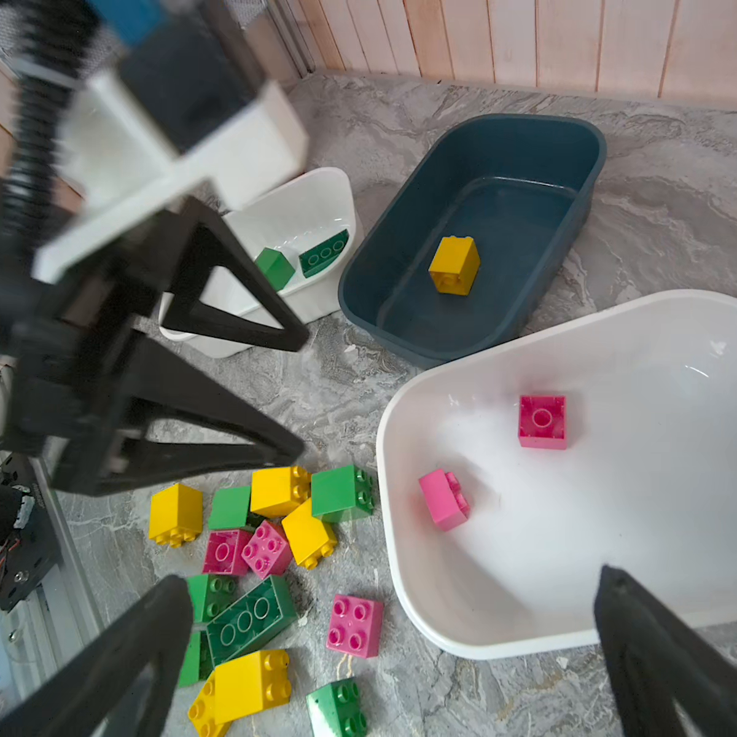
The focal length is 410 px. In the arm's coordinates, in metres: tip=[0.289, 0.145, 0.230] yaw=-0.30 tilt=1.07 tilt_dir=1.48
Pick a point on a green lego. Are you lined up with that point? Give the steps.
Green lego: at (257, 618)
Spot straight below the gripper: (504, 622)
Offset right in the image ≈ -0.180 m
Offset up in the image ≈ 0.007 m
Image right, in the arm's axes = (cos(yaw), sin(yaw)) = (cos(-0.30), sin(-0.30)) = (0.955, -0.296)
Image up, in the arm's axes = (-sin(yaw), cos(yaw)) = (0.296, 0.955)
Move = offset right × image right + offset up × image up = -0.180 × (0.955, -0.296) + 0.007 × (0.296, 0.955) = (-0.170, 0.060) m
New position = tip + move = (0.289, 0.145) + (-0.170, 0.060) = (0.119, 0.205) m
Distance to move = √((-0.170)² + 0.060²) = 0.180 m
Lined up (within 0.02 m)? 0.180 ≥ 0.02, so no
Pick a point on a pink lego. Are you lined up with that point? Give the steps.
Pink lego: at (355, 623)
Spot straight below the gripper: (504, 622)
Offset right in the image ≈ -0.099 m
Offset up in the image ≈ 0.002 m
Image right, in the arm's axes = (cos(yaw), sin(yaw)) = (cos(-0.30), sin(-0.30)) = (0.955, -0.296)
Image up, in the arm's axes = (-sin(yaw), cos(yaw)) = (0.296, 0.955)
Move = offset right × image right + offset up × image up = -0.099 × (0.955, -0.296) + 0.002 × (0.296, 0.955) = (-0.094, 0.031) m
New position = tip + move = (0.289, 0.145) + (-0.094, 0.031) = (0.195, 0.176) m
Distance to move = √((-0.094)² + 0.031²) = 0.099 m
Lined up (within 0.02 m)? 0.099 ≥ 0.02, so no
